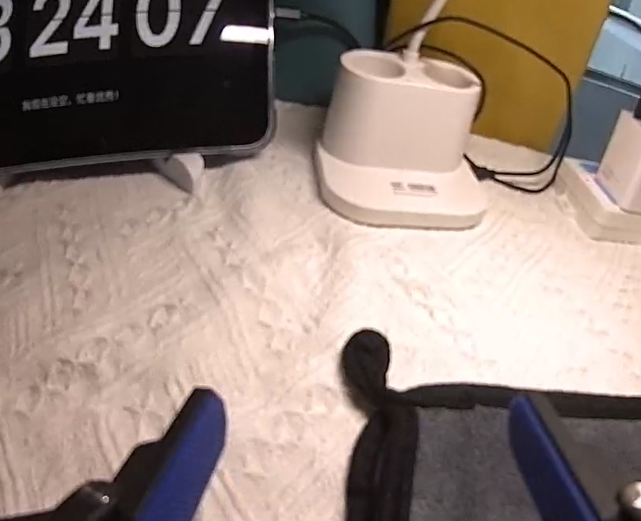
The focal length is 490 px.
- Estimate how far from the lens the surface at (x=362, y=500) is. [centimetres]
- I'd estimate 14.1 cm.
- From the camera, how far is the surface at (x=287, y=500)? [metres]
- About 0.143 m.
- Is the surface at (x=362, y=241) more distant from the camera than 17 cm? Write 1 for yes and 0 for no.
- 1
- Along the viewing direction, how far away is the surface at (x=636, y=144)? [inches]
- Around 10.2 in.
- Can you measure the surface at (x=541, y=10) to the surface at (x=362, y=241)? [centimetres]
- Somewhere around 18.7 cm.
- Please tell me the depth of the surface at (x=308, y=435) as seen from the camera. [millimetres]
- The camera is 163 mm from the surface at (x=308, y=435).
